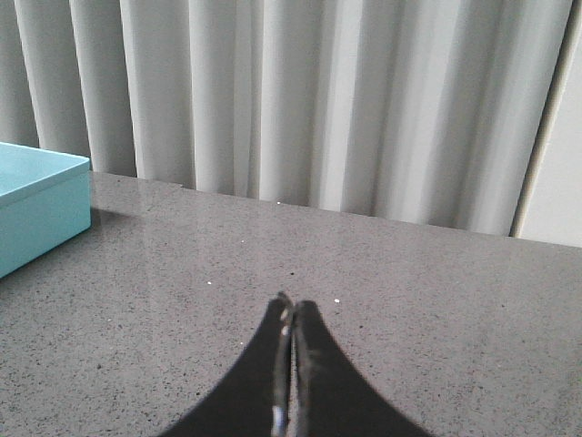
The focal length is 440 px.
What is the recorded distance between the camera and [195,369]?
0.414m

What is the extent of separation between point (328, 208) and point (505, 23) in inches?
14.45

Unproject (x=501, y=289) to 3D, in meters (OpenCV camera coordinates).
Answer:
(0.255, 0.099, 0.551)

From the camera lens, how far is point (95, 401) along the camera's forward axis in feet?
1.234

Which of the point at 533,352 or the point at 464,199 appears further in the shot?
the point at 464,199

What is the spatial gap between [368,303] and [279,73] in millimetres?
377

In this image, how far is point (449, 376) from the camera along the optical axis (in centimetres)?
41.9

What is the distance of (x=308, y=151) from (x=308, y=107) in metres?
0.073

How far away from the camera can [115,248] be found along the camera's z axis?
1.976ft

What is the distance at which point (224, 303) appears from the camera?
50.4 cm

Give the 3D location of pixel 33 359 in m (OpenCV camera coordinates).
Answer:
(-0.242, 0.139, 0.415)

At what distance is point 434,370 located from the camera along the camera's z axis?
0.424m

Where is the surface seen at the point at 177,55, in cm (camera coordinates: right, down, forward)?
(-19.2, -25.3, 73.8)

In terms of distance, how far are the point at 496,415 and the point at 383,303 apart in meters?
0.166

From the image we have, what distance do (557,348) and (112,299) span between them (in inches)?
18.78

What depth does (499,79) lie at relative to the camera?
2.071ft

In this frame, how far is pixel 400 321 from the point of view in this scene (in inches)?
19.25

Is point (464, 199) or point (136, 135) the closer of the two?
point (464, 199)

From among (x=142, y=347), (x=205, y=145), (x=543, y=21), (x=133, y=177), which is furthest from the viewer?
(x=133, y=177)

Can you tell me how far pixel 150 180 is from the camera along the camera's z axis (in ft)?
2.720

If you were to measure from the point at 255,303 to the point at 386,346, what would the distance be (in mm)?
151

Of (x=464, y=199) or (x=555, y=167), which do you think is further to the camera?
(x=464, y=199)

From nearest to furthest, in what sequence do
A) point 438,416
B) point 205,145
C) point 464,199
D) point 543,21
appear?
point 438,416, point 543,21, point 464,199, point 205,145
